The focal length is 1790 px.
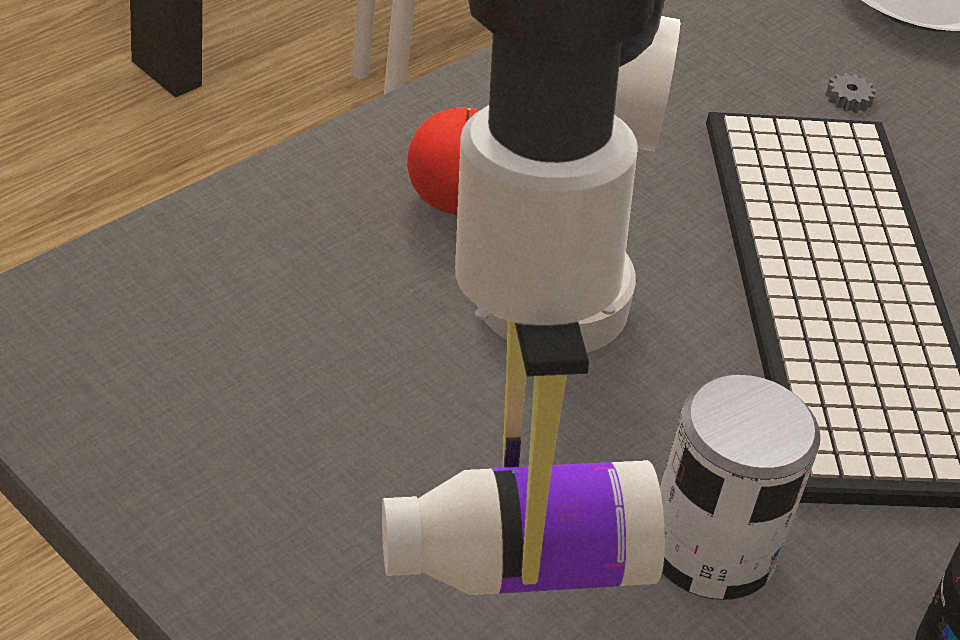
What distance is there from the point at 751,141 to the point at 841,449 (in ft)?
0.954

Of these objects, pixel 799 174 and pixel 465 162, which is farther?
pixel 799 174

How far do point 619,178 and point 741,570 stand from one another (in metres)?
0.443

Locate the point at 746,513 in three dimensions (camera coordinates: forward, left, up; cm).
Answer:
(93.7, -13.9, -10.1)

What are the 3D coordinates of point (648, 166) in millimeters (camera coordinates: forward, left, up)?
(1264, -119, 108)

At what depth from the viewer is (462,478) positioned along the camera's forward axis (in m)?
0.691

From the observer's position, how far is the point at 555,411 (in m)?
0.615

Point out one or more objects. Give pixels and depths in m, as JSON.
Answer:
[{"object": "keyboard", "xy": [845, 303], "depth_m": 1.157}, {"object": "gear", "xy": [850, 92], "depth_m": 1.339}]

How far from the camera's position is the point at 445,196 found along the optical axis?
1.167m

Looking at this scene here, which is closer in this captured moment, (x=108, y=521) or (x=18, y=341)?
(x=108, y=521)

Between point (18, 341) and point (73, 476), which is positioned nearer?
point (73, 476)

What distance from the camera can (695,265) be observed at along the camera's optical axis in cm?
119.3

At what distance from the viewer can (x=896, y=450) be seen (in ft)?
3.517

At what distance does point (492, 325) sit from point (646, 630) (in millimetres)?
236

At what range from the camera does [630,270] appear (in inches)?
44.45

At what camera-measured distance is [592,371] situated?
3.643 feet

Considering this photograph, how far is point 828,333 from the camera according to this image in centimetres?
113.5

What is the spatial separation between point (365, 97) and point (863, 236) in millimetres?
1653
